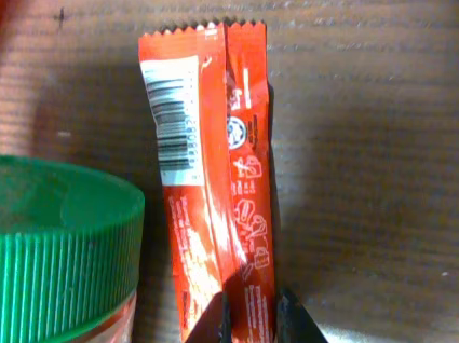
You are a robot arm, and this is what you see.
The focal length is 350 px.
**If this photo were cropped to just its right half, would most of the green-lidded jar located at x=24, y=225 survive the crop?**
no

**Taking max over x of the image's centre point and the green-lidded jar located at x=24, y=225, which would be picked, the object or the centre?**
the centre

